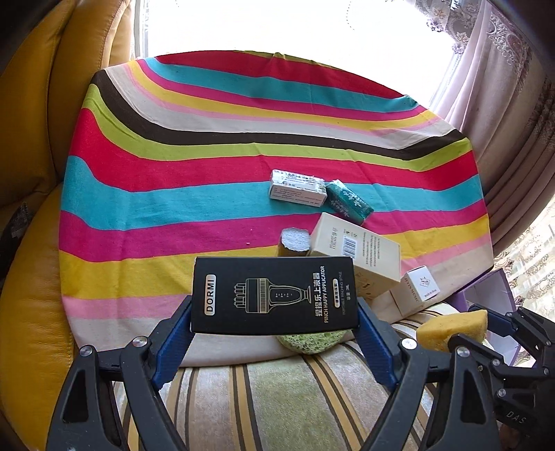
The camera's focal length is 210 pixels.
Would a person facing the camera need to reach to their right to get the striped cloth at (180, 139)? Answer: Yes
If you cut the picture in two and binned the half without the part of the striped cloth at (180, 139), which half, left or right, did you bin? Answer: Right
